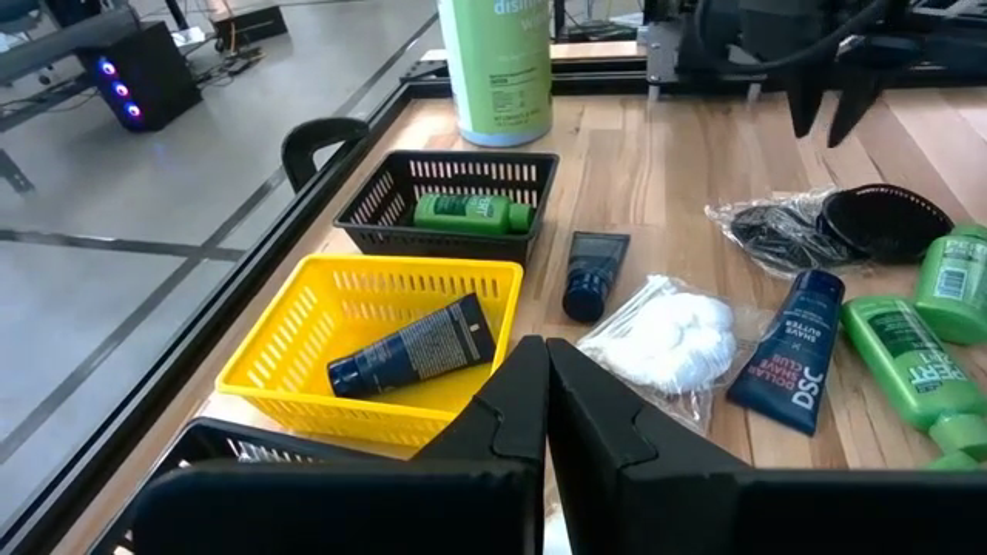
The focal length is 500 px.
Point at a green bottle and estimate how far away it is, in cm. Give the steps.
Location: (936, 400)
Edge pixels: (892, 400), (948, 355)
Size in pixels = sqrt((948 - 892)^2 + (400 - 355)^2) = 72 px
True size ≈ 3.8 cm
Distance = focal length * true size / size in pixels = 500 * 3.8 / 72 = 26.4 cm
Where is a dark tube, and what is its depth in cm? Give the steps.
Location: (597, 252)
Edge pixels: (567, 271), (614, 280)
Size in pixels = sqrt((614 - 567)^2 + (280 - 271)^2) = 48 px
True size ≈ 3.3 cm
Distance = focal length * true size / size in pixels = 500 * 3.3 / 48 = 34.4 cm
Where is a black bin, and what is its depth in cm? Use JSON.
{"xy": [417, 171], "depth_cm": 44.7}
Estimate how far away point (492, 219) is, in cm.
40.6
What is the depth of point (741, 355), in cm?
30.2
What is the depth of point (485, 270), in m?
0.314
